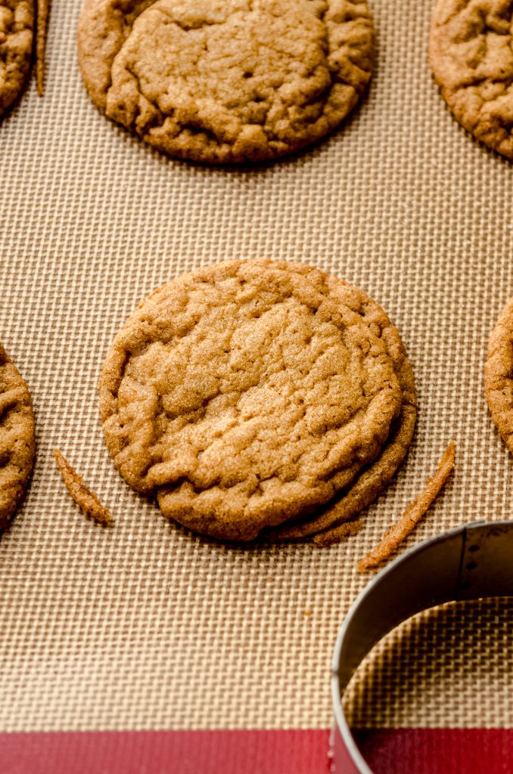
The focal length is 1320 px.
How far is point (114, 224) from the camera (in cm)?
36.2
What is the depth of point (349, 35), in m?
0.373
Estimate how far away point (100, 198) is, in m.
0.365
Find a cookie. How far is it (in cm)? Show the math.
Pixel: (244, 397)
Edge pixels: (102, 416), (395, 377)
Size in the image = √((395 - 102)² + (416 - 377)²) = 296 px
Actual size ≈ 7.4 cm
Distance from the camera = focal length × actual size / size in the image = 1320 × 7.4 / 296 = 33.0 cm
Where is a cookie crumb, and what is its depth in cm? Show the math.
Pixel: (411, 512)
Edge pixels: (362, 570), (454, 446)
Size in the image = √((454 - 362)² + (570 - 446)²) = 154 px
Actual size ≈ 3.7 cm
Distance from the camera = focal length × actual size / size in the image = 1320 × 3.7 / 154 = 31.7 cm
